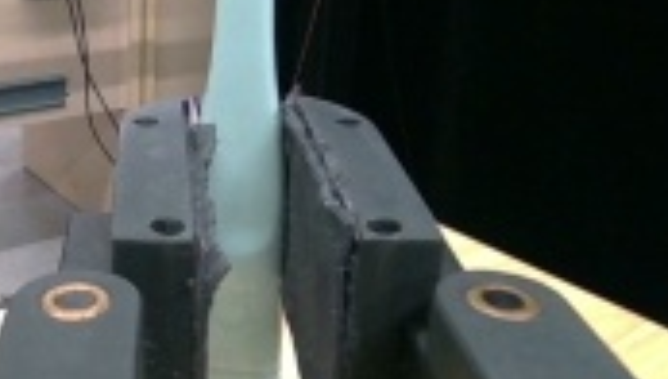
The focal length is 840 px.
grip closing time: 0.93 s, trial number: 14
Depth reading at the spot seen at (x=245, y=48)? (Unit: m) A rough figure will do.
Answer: 0.1
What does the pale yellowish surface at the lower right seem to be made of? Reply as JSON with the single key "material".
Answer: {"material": "wood"}
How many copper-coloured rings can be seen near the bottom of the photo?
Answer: There are two copper-coloured rings.
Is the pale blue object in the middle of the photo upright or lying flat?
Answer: Upright
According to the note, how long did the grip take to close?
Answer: 0.93 s
